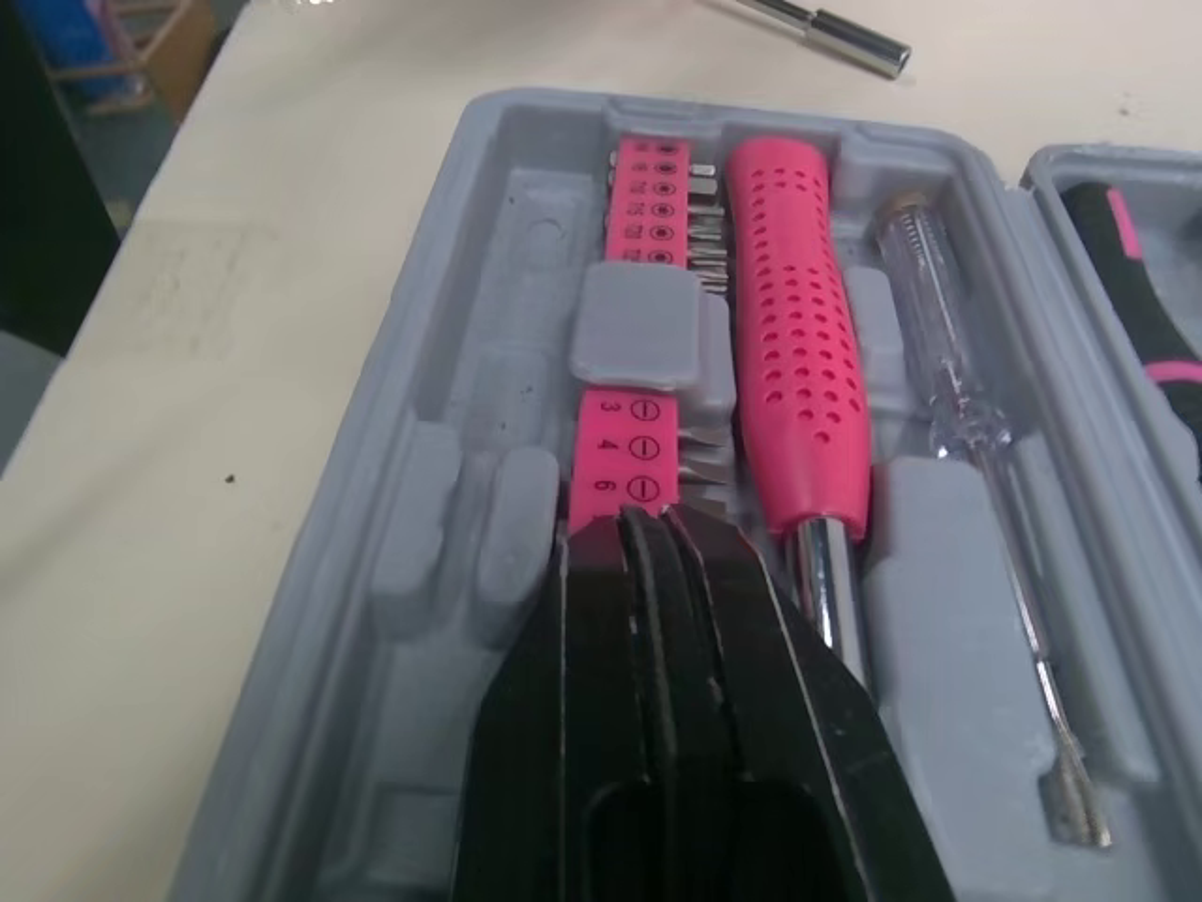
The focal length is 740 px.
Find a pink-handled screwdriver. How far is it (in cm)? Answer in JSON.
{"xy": [799, 359], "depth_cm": 12.3}
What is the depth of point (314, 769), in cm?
8.7
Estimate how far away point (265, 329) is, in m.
0.149
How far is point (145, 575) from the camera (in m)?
0.116
